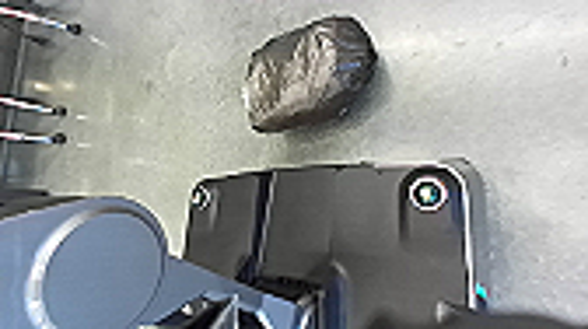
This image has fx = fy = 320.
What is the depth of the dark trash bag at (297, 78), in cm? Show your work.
Actual span: about 34.8 cm
Edge pixels: (246, 95), (376, 52)
Apparent span = sqrt((376 - 246)^2 + (95 - 52)^2) = 137 px
Depth = focal length * actual span / apparent span = 320 * 34.8 / 137 = 81.3 cm
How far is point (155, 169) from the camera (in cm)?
137.7
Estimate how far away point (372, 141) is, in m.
0.857
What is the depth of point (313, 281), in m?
0.609
